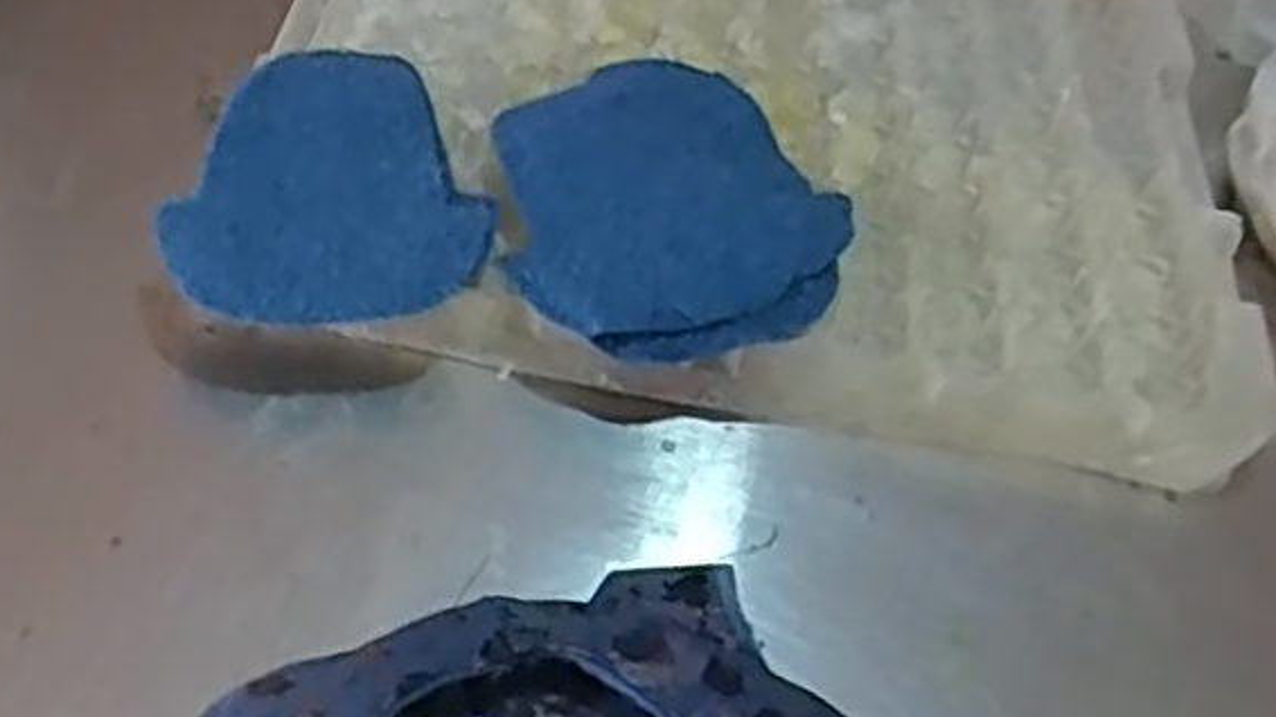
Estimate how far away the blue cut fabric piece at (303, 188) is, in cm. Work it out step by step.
Edge pixels: (156, 214), (494, 214)
True span ≈ 14.1 cm
Apparent span = 494 − 156 = 338 px
Focal length ≈ 1330 px
Distance from the camera = focal length × true span / apparent span = 1330 × 14.1 / 338 = 55.5 cm
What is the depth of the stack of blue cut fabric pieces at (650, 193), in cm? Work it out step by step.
Edge pixels: (514, 209), (852, 209)
True span ≈ 14.4 cm
Apparent span = 852 − 514 = 338 px
Distance from the camera = focal length × true span / apparent span = 1330 × 14.4 / 338 = 56.7 cm
